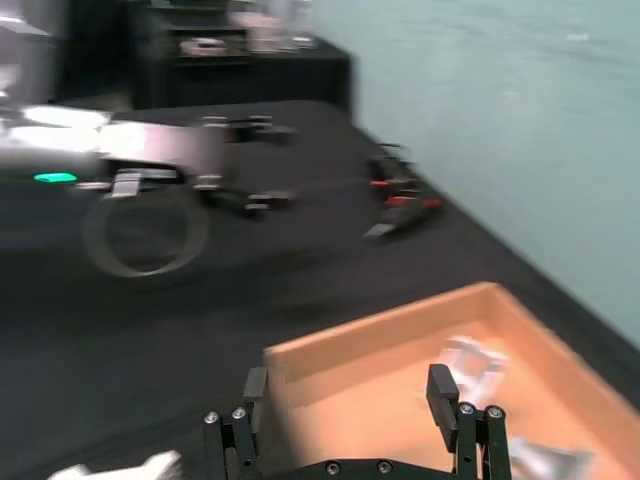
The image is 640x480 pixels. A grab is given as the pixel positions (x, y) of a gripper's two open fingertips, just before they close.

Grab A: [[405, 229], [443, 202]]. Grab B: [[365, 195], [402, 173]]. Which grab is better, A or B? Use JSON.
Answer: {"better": "B", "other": "slips"}

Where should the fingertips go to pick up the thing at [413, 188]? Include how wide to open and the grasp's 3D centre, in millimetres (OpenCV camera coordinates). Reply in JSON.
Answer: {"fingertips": [[379, 200], [434, 186]], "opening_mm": 88, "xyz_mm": [109, -58, 485]}

